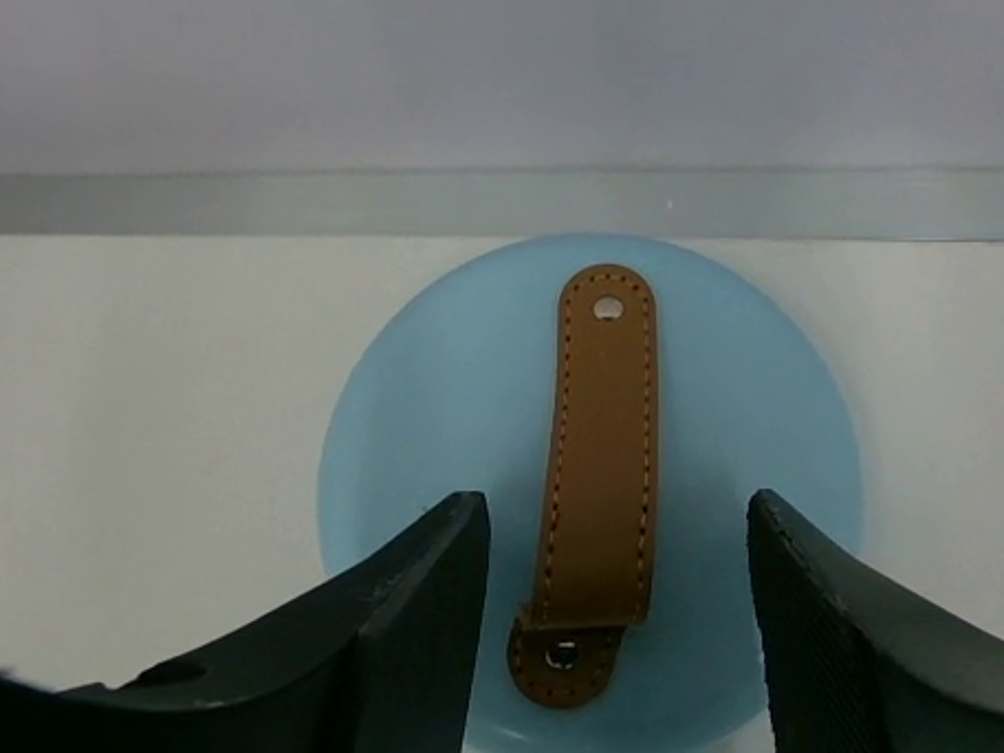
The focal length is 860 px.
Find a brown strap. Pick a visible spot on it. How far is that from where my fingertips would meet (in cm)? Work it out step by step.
Where the fingertips would meet: at (611, 513), depth ~ 14.9 cm
Brown strap: at (591, 593), depth ~ 15.2 cm
Forward = object depth - fingertip depth = 15.2 - 14.9 = 0.3 cm
Right of the fingertips ~ -0.4 cm
Down from the fingertips ~ 1.5 cm
Straight-line distance = sqrt(forward**2 + right**2 + down**2) = sqrt(0.3**2 + (-0.4)**2 + 1.5**2) = 1.6 cm
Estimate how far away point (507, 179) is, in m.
0.21
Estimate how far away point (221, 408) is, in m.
0.19
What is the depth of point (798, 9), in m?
0.17
